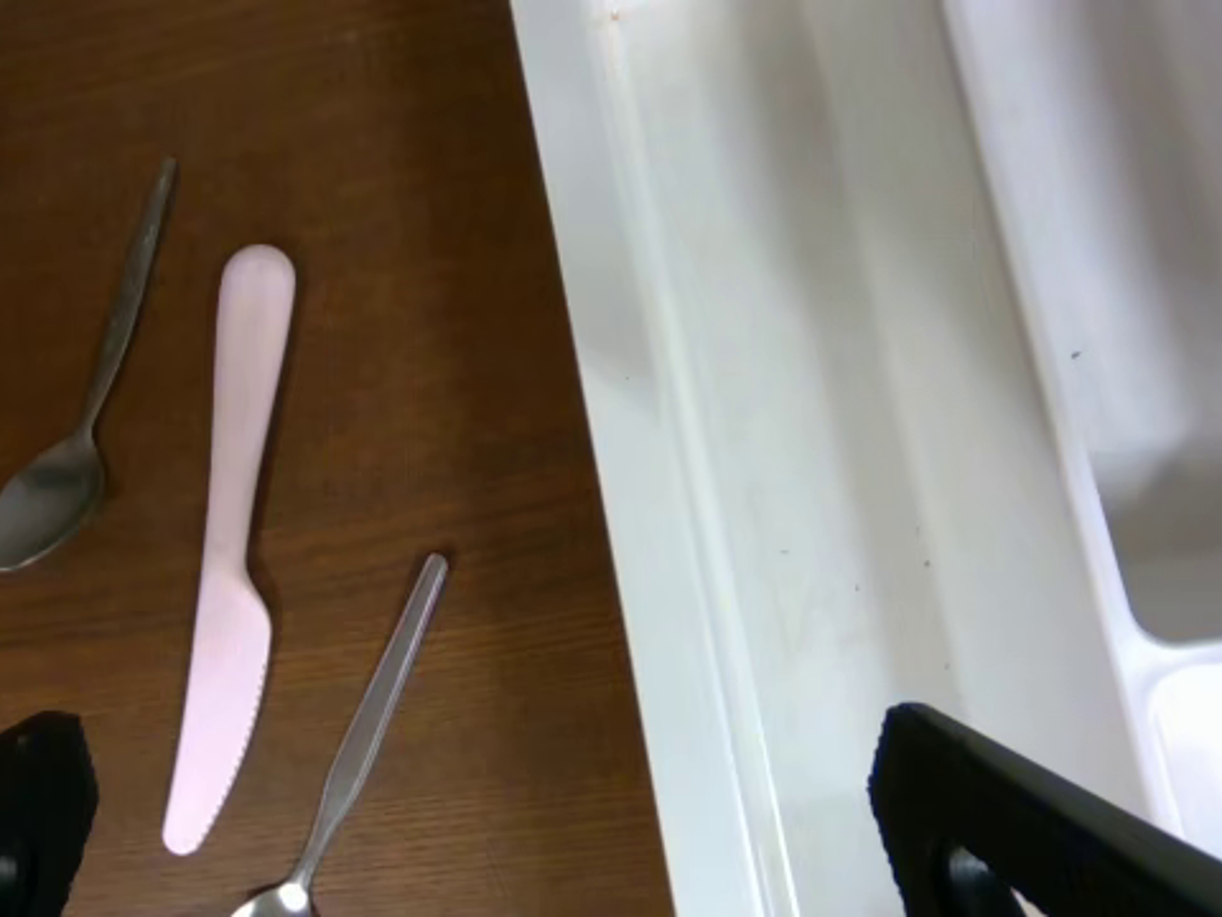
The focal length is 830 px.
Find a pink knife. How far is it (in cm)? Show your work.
Position in the image: (258, 281)
Endpoints: (206, 831), (267, 249)
Size in the image = √((267 - 206)² + (831 - 249)²) = 585 px
Physical size ≈ 17.0 cm
Distance = focal length · physical size / size in the image = 830 · 17.0 / 585 = 24.1 cm
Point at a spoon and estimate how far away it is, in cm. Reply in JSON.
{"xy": [47, 500], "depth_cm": 25.4}
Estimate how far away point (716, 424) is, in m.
0.221
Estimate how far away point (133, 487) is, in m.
0.250
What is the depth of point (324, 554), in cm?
23.8
